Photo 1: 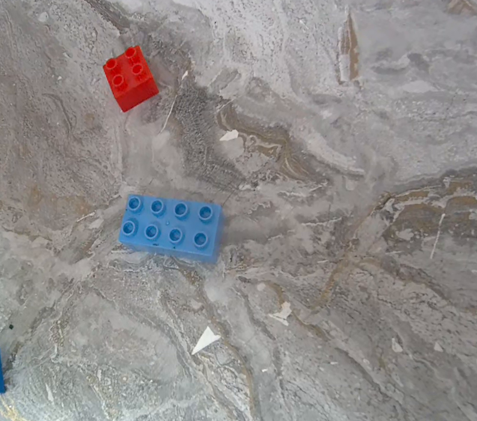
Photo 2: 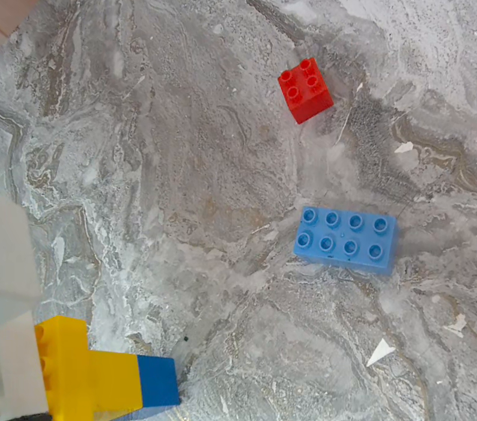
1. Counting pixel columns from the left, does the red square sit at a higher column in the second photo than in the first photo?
yes
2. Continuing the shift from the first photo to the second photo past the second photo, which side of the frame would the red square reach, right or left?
right
